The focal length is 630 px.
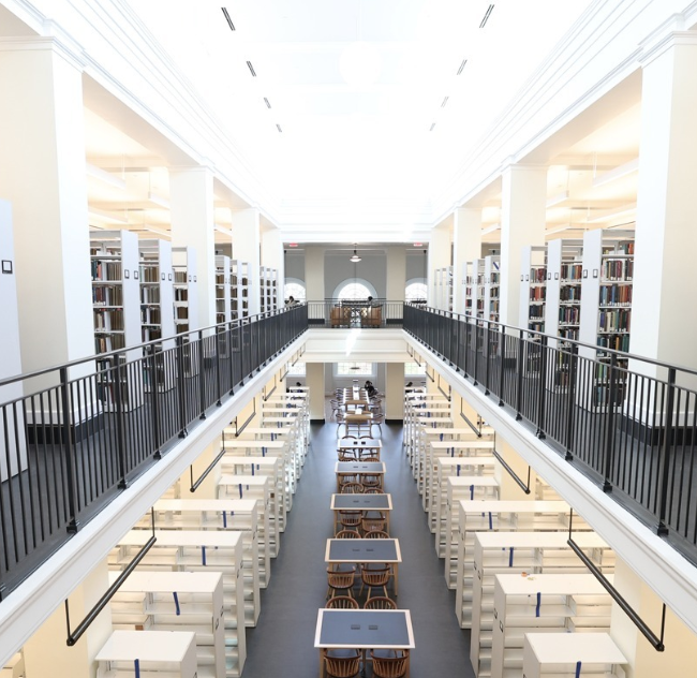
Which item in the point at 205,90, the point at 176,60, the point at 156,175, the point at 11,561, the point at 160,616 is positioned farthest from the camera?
the point at 156,175

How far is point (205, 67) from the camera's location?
956cm

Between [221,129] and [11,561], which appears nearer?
[11,561]

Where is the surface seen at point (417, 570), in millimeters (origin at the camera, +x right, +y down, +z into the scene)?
(1093, 3659, 9739)

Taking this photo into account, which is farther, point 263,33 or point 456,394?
point 456,394

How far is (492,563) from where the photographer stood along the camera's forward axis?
23.0ft

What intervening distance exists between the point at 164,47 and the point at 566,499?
6.71m

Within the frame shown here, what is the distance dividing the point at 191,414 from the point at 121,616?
6.85 ft

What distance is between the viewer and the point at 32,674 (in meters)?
4.91

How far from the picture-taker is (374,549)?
890 cm

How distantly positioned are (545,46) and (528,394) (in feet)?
15.4

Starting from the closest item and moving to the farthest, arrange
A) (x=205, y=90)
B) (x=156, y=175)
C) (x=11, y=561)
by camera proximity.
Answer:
1. (x=11, y=561)
2. (x=205, y=90)
3. (x=156, y=175)

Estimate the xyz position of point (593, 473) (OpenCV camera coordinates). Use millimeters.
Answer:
(1809, 998, 4594)

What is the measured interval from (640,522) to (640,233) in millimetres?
2890

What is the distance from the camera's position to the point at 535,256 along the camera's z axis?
973 cm

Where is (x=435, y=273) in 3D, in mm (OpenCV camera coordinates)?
(2645, -1974, 19107)

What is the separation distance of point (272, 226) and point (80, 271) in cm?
1339

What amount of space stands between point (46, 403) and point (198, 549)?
2.77 meters

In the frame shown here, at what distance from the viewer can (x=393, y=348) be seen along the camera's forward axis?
755 inches

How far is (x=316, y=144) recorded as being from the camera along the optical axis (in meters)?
14.7

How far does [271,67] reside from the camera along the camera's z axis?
9.76 m

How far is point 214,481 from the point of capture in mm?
9623

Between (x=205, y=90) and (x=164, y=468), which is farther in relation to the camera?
(x=205, y=90)
